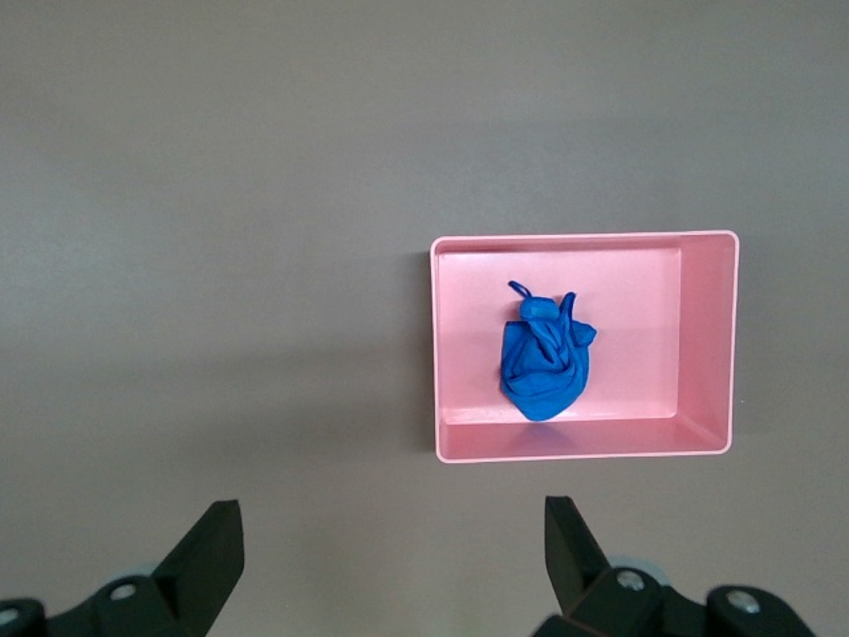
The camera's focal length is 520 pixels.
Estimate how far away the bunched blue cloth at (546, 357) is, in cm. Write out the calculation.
True size ~ 15.1 cm
Edge pixels: (540, 420), (553, 300)
Apparent size = sqrt((553 - 540)**2 + (420 - 300)**2) = 121 px
Distance from the camera = focal length * true size / apparent size = 520 * 15.1 / 121 = 64.9 cm
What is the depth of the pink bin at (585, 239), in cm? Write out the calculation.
True size ~ 33.2 cm
Edge pixels: (434, 350), (734, 342)
Apparent size = sqrt((734 - 434)**2 + (350 - 342)**2) = 300 px
Distance from the camera = focal length * true size / apparent size = 520 * 33.2 / 300 = 57.5 cm
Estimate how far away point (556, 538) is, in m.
0.134
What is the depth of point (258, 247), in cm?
62.2
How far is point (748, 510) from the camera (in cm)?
66.5
